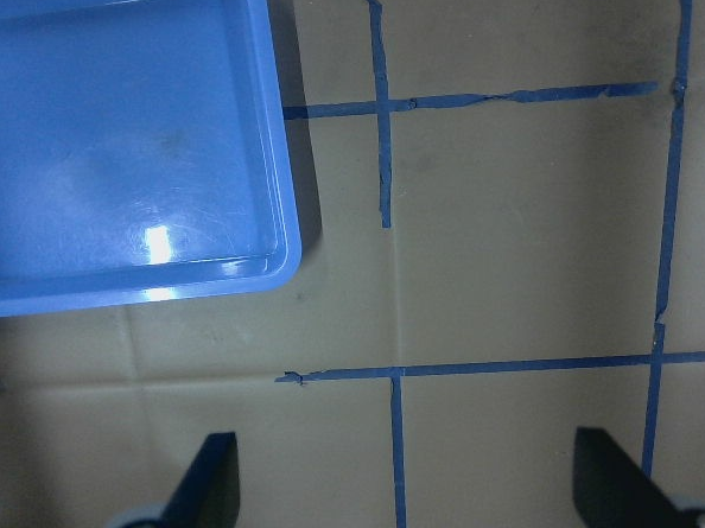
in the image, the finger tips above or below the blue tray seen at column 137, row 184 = Below
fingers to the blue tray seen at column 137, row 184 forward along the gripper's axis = 0.320 metres
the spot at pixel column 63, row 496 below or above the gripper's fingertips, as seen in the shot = Below
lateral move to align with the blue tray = Left by 0.205 metres
